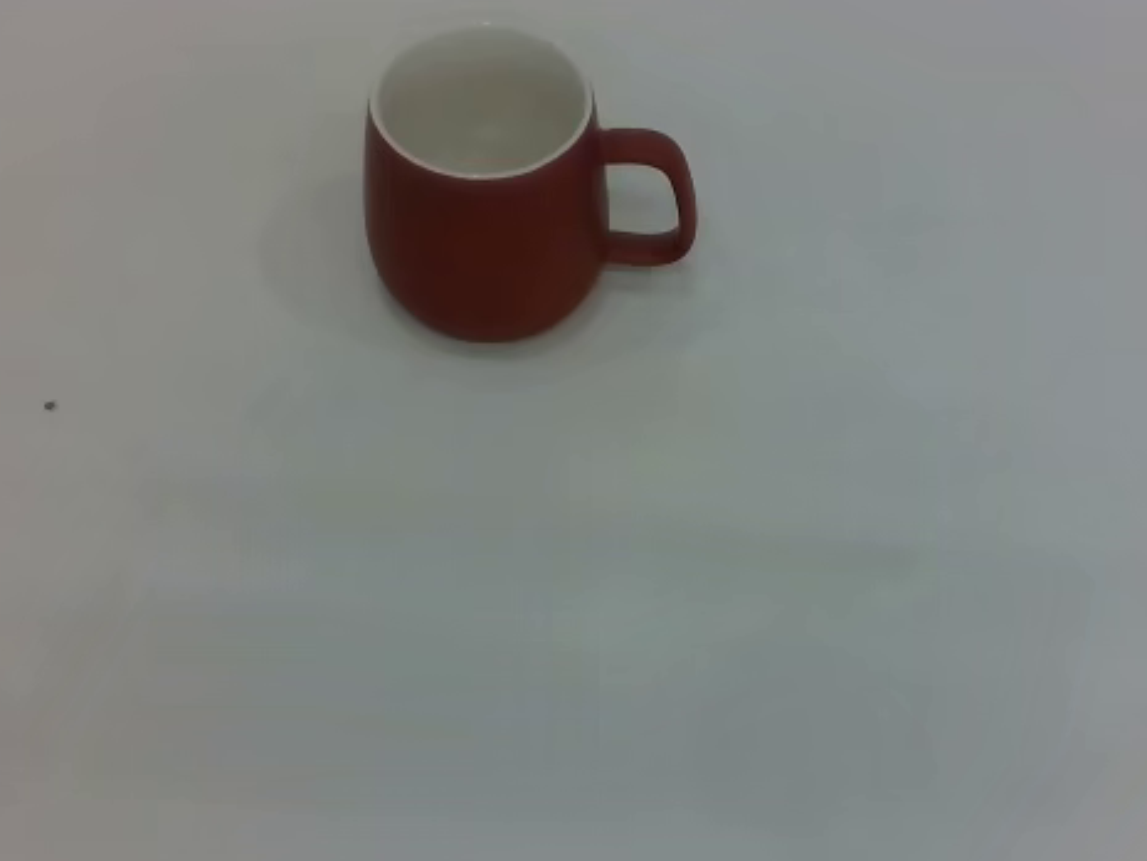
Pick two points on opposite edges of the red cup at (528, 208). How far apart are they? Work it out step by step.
Physical size ~ 10.7 cm
Opposite edges: (437, 35), (579, 303)
Size in pixels = sqrt((579 - 437)**2 + (303 - 35)**2) = 303 px
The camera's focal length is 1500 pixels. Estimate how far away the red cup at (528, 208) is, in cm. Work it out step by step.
Depth = focal length * physical size / size in pixels = 1500 * 10.7 / 303 = 53.0 cm
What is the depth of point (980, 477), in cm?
54.2
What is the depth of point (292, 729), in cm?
48.5
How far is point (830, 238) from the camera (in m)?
0.603
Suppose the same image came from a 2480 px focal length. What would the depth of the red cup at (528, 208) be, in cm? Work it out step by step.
Depth = focal length * physical size / size in pixels = 2480 * 10.7 / 303 = 87.6 cm
